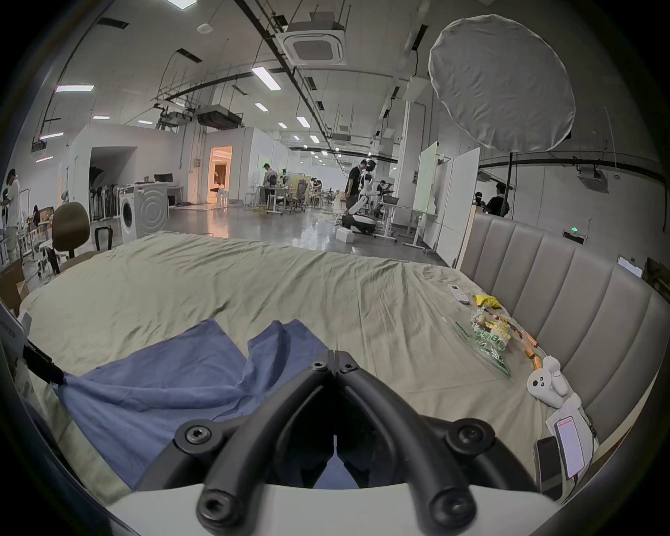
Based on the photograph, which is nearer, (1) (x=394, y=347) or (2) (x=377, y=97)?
(1) (x=394, y=347)

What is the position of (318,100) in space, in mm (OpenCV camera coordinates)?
(-622, -6299, 5673)

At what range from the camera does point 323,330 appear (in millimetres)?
437

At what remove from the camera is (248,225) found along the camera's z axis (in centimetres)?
379.9

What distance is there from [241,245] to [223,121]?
712.6 centimetres

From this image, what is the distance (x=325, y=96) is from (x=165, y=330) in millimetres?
8145

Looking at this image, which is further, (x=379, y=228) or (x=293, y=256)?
(x=379, y=228)

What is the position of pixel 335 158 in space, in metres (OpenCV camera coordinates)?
(0.019, -4.064, 6.637)

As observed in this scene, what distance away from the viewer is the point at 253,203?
6282 millimetres

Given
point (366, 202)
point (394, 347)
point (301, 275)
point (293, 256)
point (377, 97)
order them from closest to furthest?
point (394, 347)
point (301, 275)
point (293, 256)
point (366, 202)
point (377, 97)

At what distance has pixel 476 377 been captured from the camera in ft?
1.044

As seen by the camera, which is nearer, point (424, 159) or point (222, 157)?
point (424, 159)

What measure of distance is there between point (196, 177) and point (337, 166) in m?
5.367

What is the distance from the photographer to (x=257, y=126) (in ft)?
19.737

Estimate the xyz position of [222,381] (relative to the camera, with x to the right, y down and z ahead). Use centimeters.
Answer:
(-18.7, 18.8, 26.0)

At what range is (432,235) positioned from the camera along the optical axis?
351.5 cm

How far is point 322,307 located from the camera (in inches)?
20.79

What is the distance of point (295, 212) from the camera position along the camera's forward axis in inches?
226.06

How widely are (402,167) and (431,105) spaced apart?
2.508m

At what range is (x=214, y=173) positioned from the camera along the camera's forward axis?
6126 mm

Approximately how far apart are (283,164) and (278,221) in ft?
11.771

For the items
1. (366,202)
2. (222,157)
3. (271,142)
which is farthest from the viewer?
(271,142)

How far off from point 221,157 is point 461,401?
27.829 ft
